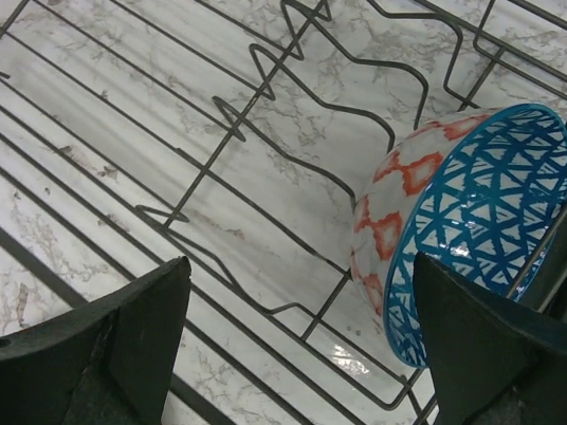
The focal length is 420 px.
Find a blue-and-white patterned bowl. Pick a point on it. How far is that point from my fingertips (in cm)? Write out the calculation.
Where the fingertips would meet: at (300, 267), depth ≈ 14.9 cm
Blue-and-white patterned bowl: at (470, 191), depth ≈ 21.6 cm
Forward = object depth - fingertip depth = 21.6 - 14.9 = 6.7 cm
Right of the fingertips ≈ 8.8 cm
Down from the fingertips ≈ -3.1 cm
Distance = sqrt(forward^2 + right^2 + down^2) = sqrt(6.7^2 + 8.8^2 + (-3.1)^2) = 11.5 cm
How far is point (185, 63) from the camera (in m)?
0.296
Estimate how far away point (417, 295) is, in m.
0.142
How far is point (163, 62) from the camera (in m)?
0.301
